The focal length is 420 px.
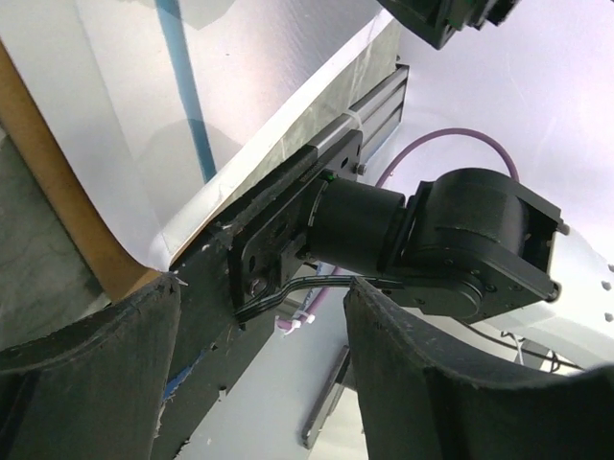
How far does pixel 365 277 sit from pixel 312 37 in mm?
147

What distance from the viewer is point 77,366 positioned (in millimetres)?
70

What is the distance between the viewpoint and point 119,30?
0.119 m

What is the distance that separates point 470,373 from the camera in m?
0.066

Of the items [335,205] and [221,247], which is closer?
[221,247]

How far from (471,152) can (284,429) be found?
15.65 inches

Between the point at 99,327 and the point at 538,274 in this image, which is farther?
the point at 538,274

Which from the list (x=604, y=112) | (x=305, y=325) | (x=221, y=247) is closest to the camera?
(x=221, y=247)

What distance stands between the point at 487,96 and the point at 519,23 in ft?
0.255

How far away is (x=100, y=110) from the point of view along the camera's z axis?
4.73 inches

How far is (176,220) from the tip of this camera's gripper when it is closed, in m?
0.048

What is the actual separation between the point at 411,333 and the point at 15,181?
107 millimetres

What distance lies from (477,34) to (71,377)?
508mm

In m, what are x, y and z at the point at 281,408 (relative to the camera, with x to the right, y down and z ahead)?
(-0.026, 0.181, 0.415)

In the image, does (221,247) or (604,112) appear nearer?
(221,247)

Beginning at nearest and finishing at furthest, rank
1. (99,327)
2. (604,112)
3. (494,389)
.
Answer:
(494,389) → (99,327) → (604,112)

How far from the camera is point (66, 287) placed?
129 millimetres

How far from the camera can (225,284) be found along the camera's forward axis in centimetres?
22.6

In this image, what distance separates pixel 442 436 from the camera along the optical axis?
62 millimetres

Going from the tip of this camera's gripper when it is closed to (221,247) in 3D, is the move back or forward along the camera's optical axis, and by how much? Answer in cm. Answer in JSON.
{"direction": "forward", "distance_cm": 6.4}

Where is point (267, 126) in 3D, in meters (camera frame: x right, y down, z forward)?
(-0.021, -0.055, 0.217)

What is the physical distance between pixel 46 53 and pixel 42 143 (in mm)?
23

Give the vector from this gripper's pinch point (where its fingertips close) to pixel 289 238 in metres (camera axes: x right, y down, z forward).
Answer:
(0.004, -0.013, 0.119)

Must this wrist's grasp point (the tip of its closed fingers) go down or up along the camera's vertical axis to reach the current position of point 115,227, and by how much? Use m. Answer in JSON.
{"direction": "up", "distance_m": 0.019}

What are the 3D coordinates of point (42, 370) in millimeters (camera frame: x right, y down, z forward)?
(-41, 22, 61)

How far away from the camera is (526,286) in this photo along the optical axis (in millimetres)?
219

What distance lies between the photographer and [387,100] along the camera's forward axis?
0.456 meters
